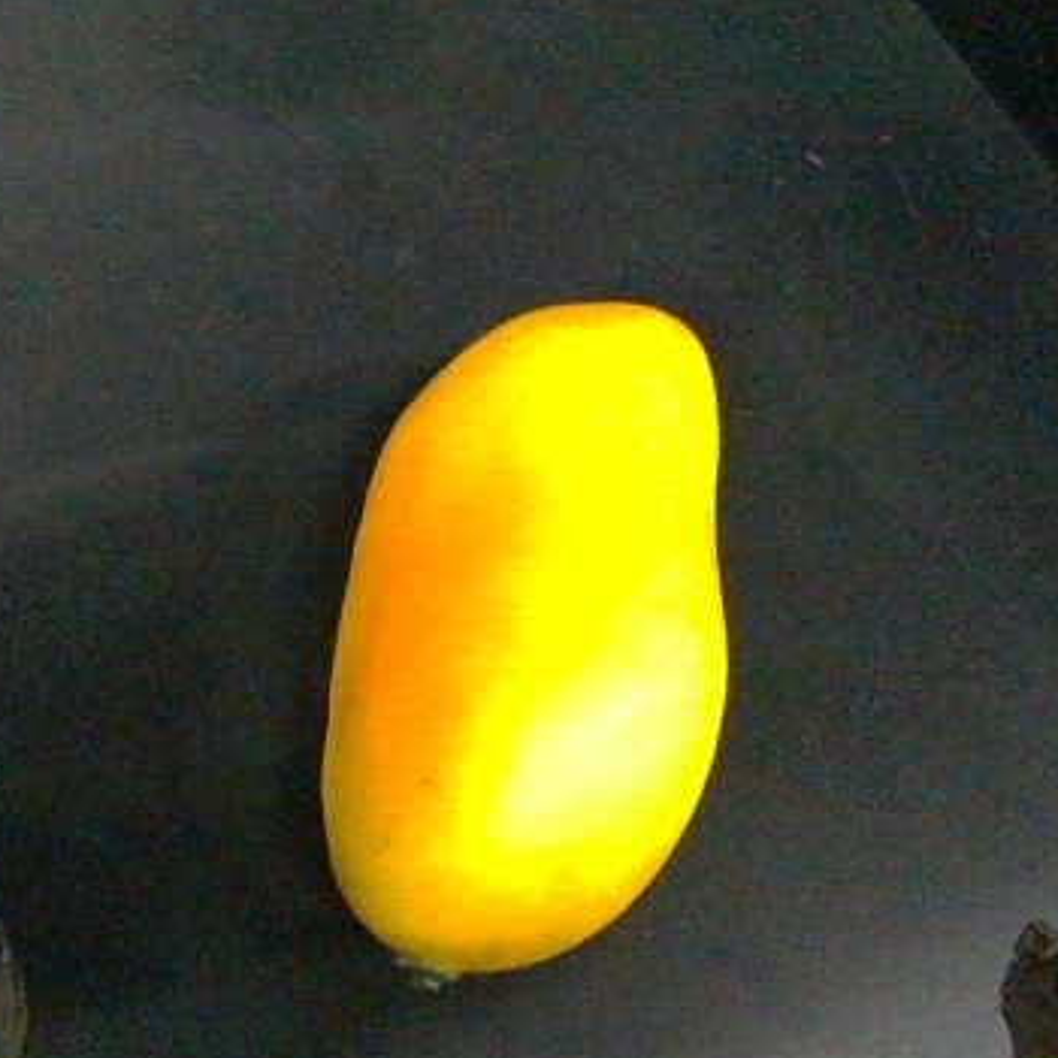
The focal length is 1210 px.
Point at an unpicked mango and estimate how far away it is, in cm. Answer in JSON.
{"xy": [533, 636], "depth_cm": 16.7}
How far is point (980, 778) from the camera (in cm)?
21.0
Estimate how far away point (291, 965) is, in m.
0.200
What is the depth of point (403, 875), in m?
0.164
